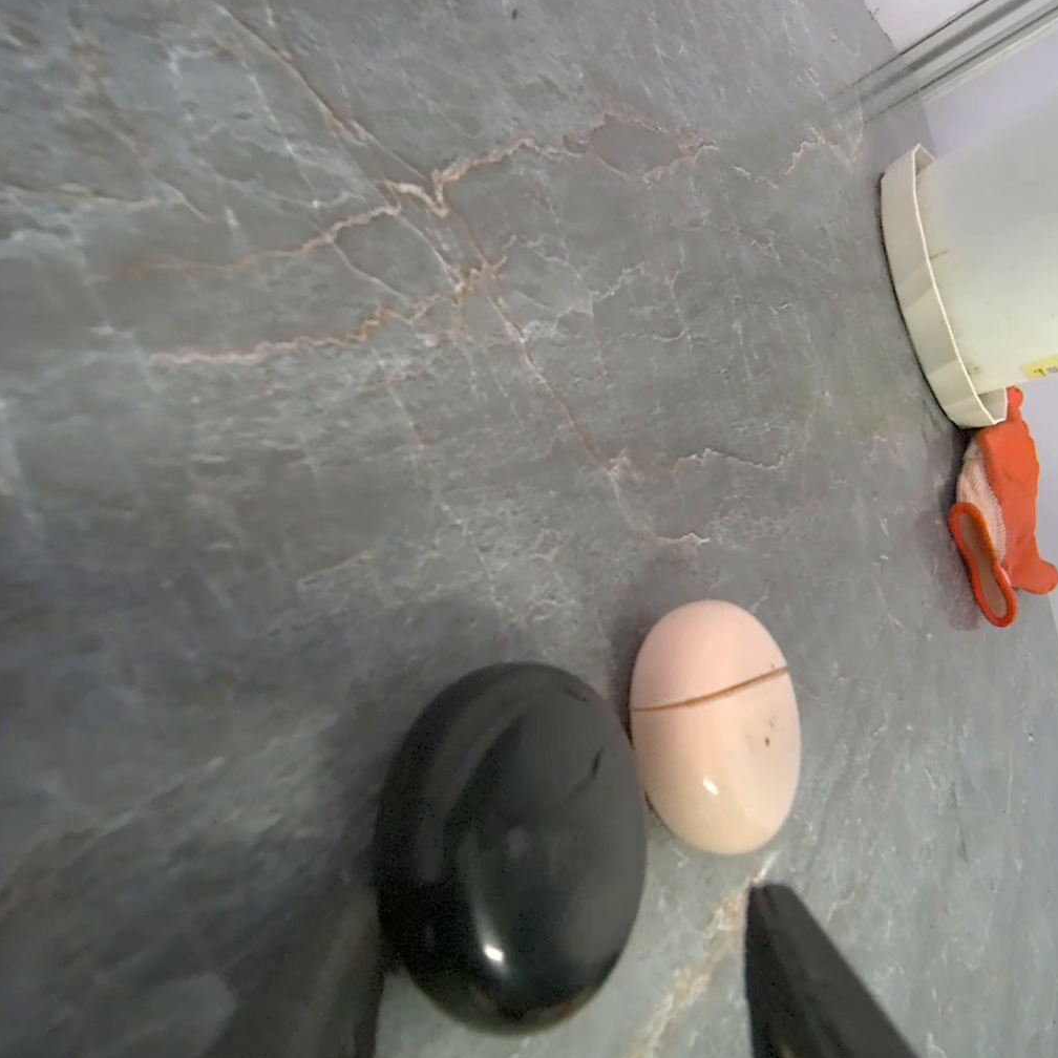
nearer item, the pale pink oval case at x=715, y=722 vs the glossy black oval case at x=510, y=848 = glossy black oval case
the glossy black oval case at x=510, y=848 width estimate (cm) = 4
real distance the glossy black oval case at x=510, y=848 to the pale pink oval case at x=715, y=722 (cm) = 6
